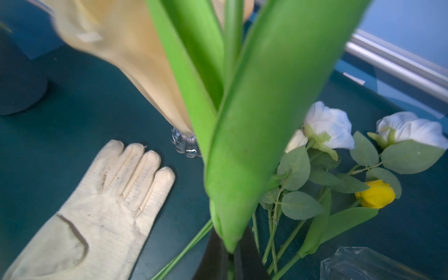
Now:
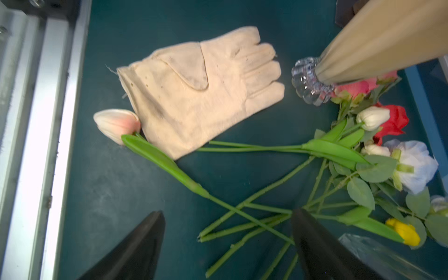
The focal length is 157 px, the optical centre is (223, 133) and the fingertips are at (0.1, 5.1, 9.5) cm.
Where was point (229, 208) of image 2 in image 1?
out of view
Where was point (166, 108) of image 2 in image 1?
out of view
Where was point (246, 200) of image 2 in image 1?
out of view
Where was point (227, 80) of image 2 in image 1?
[107, 218]
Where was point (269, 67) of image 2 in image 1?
[144, 163]
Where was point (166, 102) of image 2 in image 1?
out of view
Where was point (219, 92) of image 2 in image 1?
[103, 241]
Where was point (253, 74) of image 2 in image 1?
[131, 186]
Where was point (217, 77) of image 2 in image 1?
[94, 227]
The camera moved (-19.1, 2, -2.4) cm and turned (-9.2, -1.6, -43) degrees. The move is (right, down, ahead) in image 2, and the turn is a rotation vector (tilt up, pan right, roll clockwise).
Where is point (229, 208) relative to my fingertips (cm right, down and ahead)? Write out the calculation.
Match in image 1: out of view, so can't triangulate
Estimated depth ≈ 22.0 cm
Right of the camera ≈ 0.9 cm
Down from the camera ≈ 9.8 cm
Offset = (right, down, depth) - fingertips = (0.9, 9.8, 22.0) - (0.1, 5.1, 9.5) = (0.8, 4.7, 12.5) cm
If I closed now, would that point be between the fingertips? no
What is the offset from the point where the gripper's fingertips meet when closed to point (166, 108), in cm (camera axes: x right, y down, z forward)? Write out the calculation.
Match in image 1: out of view, so can't triangulate
Estimated depth ≈ 22.1 cm
Right of the camera ≈ -8.1 cm
Down from the camera ≈ -3.2 cm
Offset = (right, down, depth) - fingertips = (-8.1, -3.2, 22.1) - (0.1, 5.1, 9.5) = (-8.2, -8.3, 12.6) cm
If I closed now, would that point be between the fingertips? no
